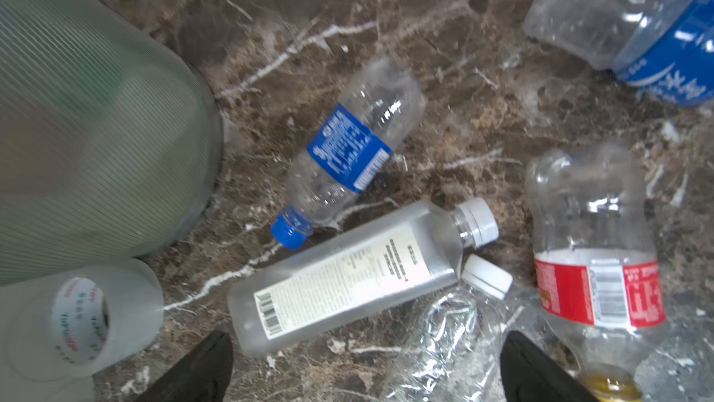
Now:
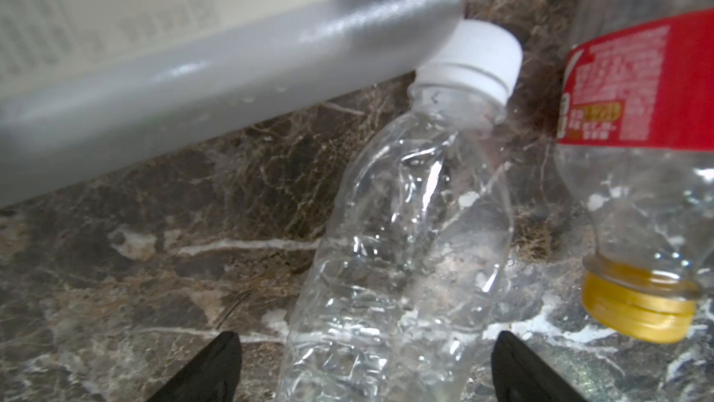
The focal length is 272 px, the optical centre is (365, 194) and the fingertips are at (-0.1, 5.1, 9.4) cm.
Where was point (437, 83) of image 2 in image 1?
[468, 280]
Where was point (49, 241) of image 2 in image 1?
[306, 343]
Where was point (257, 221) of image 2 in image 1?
[388, 337]
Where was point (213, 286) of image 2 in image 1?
[368, 370]
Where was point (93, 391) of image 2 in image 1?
out of view
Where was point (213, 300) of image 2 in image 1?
[368, 377]
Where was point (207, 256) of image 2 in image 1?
[366, 354]
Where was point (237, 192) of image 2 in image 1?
[379, 322]
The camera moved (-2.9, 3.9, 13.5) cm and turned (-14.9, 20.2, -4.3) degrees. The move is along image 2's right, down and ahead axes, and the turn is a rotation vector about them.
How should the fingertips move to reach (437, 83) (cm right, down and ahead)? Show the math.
Match in image 1: (468, 280)
Lens distortion: small, but non-square pixels can throw off triangulation
Depth by eye ~ 8.5 cm
Right of the camera ~ 2.3 cm
Down from the camera ~ -3.2 cm
Offset = (right, down, depth) - fingertips = (2.3, -3.2, 8.5) - (-0.1, 5.1, 9.4) = (2.4, -8.3, -0.9) cm
Between the fingers? no
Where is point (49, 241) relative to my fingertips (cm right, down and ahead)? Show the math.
Match in image 1: (306, 343)
Lens distortion: small
Without the rotation = (306, 343) rotated by (14.9, -20.2, 4.3) degrees = (195, 267)
Disparity in x = 195 - 49 = 146 px
Pixels from centre = 195 - 365 = -170 px
Depth = (focal length * move right - pixels from centre * move ahead) / disparity = (272 * (-2.9) - (-170) * 13.5) / 146 = (-788.8 - (-2295)) / 146 = 1506.2 / 146 = 10.3 cm
Right of the camera = (x - centre x) * depth / focal length = (49 - 365) * 10.3 / 272 = -12.0 cm
Down from the camera = (y - centre y) * depth / focal length = (241 - 194) * 10.3 / 272 = 1.8 cm
Offset = (right, down, depth) - fingertips = (-12.0, 1.8, 10.3) - (-0.1, 5.1, 9.4) = (-11.9, -3.3, 0.9) cm
Between the fingers? no
